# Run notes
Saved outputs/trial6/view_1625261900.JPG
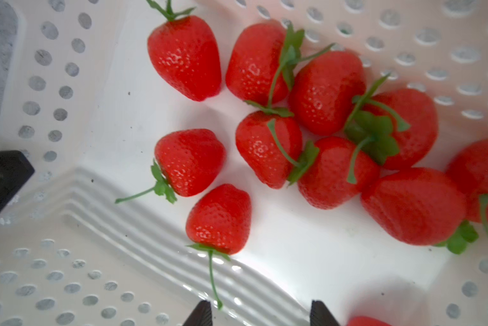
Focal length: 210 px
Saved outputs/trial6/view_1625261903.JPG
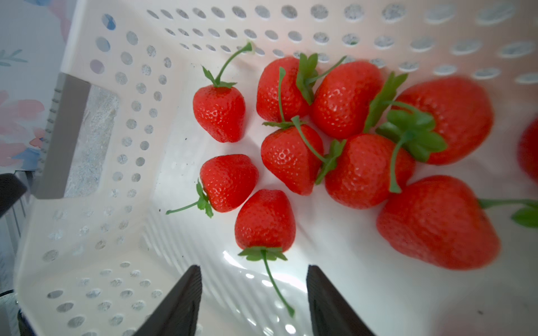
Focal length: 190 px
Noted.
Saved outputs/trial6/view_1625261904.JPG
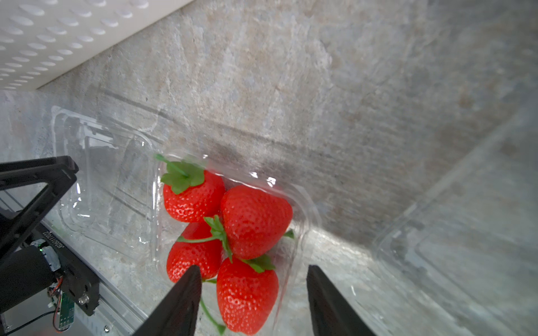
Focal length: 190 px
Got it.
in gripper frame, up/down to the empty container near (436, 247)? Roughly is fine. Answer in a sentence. Seen from the wrist camera, the empty container near (436, 247) sits off the gripper axis vertically, at 0.01 metres up.
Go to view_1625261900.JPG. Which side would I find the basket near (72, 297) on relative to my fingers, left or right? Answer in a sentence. In the photo, the basket near (72, 297) is found to the left of the gripper.
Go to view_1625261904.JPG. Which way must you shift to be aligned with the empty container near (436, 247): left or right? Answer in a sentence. Measured against the claw, the empty container near (436, 247) lies right.
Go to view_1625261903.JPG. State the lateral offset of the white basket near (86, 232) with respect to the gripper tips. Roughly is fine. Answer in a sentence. The side-to-side move that centers the gripper on the white basket near (86, 232) is 0.14 metres left.
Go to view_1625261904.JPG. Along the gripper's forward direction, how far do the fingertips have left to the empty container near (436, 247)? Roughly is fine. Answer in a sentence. Only counting the approach direction, the empty container near (436, 247) is forward of the fingertip plane by 0.01 metres.
